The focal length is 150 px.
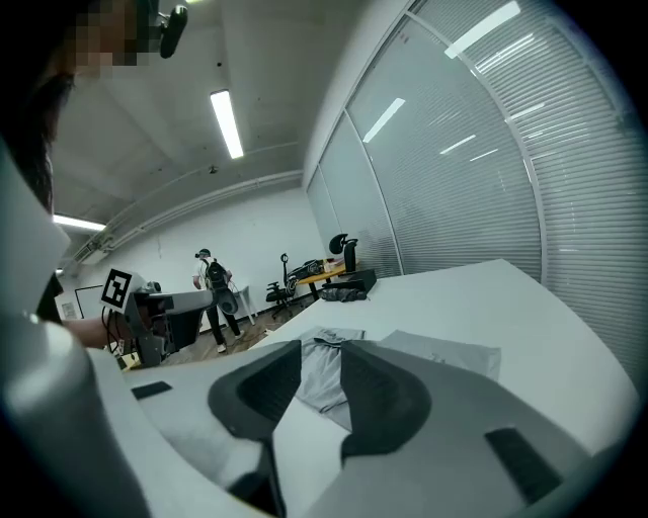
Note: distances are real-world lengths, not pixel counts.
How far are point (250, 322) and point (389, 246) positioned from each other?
2897 millimetres

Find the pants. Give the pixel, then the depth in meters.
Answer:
(326, 376), 0.302 meters

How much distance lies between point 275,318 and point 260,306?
23.62 inches

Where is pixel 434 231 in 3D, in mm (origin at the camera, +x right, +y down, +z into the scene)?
(780, -229, 933)

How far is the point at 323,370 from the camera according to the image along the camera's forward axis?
0.33 metres

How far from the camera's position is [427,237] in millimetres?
1008

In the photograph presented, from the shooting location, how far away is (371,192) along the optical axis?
4.638ft

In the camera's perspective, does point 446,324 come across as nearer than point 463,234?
Yes

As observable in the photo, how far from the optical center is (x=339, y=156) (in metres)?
1.64

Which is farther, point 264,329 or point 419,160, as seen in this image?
point 264,329

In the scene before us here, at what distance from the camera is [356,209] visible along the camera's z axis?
1.75 meters

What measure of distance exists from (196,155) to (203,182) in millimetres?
615

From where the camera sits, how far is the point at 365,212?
1.63 m

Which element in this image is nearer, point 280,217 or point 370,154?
point 370,154

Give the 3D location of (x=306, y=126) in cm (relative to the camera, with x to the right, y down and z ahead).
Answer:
(-29.7, -227.7, 204.6)

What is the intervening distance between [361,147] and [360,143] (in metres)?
0.04

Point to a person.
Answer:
[214,285]

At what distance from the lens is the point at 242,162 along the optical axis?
2723mm

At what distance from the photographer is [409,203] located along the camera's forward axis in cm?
105.3
